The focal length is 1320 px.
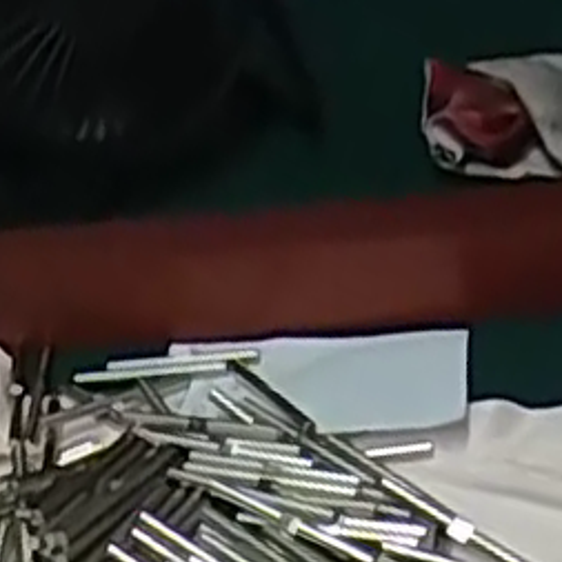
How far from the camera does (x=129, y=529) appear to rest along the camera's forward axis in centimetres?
36.9

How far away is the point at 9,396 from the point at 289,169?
17.9 cm

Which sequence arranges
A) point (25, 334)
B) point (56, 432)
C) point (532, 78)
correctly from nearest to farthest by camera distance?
point (56, 432), point (25, 334), point (532, 78)

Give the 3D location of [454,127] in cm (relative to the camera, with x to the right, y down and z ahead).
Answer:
(6.7, -5.9, 51.7)

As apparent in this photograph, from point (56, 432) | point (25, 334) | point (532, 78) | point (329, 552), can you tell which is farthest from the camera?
point (532, 78)

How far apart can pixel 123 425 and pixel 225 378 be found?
0.131ft

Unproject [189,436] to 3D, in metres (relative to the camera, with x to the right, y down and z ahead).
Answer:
(-0.028, 0.048, 0.409)

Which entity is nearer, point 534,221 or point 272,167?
point 534,221

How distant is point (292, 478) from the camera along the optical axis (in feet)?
1.28

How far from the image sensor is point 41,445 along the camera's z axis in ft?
1.39

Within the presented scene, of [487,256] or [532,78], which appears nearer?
[487,256]

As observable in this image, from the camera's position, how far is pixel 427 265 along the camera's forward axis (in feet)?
1.48

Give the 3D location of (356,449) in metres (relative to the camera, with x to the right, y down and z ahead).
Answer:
(0.023, 0.052, 0.403)

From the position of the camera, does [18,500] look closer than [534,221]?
Yes

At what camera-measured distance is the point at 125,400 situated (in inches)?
17.21

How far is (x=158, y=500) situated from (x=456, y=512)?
88 millimetres

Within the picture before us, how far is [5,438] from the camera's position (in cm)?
43.3

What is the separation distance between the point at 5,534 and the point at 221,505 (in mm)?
63

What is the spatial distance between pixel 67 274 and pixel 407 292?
0.12 meters

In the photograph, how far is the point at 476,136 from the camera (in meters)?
0.52

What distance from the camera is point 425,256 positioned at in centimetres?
45.0

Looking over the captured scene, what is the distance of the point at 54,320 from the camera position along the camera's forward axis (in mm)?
478

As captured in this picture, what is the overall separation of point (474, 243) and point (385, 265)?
0.03m
